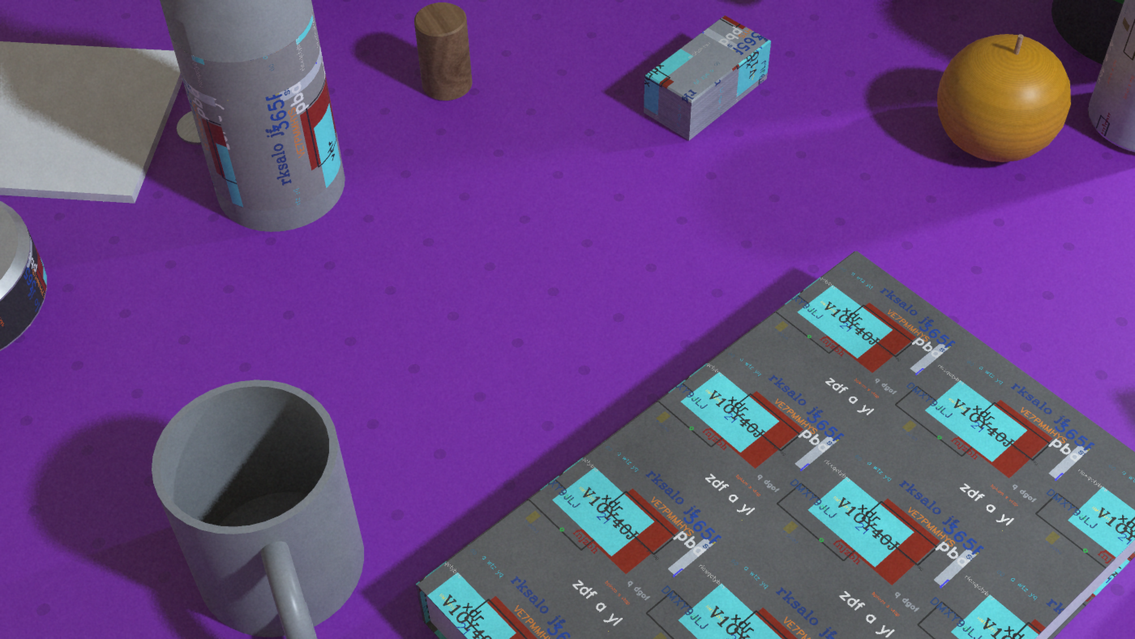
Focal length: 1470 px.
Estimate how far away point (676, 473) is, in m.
0.584
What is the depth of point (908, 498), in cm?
57.5
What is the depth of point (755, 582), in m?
0.553
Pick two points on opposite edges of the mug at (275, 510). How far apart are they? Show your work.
Real size ≈ 6.5 cm
Edge pixels: (175, 535), (350, 492)
Apparent size = √((350 − 175)² + (535 − 492)²) = 180 px
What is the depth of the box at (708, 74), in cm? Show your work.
Real size ≈ 7.0 cm
Edge pixels: (653, 118), (759, 34)
Apparent size = √((759 − 653)² + (118 − 34)²) = 135 px
Distance from the camera = focal length × real size ÷ apparent size = 1470 × 7.0 ÷ 135 = 76.2 cm
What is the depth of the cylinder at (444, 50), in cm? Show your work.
Real size ≈ 2.5 cm
Edge pixels: (418, 53), (468, 49)
Apparent size = √((468 − 418)² + (53 − 49)²) = 50 px
Distance from the camera = focal length × real size ÷ apparent size = 1470 × 2.5 ÷ 50 = 73.5 cm
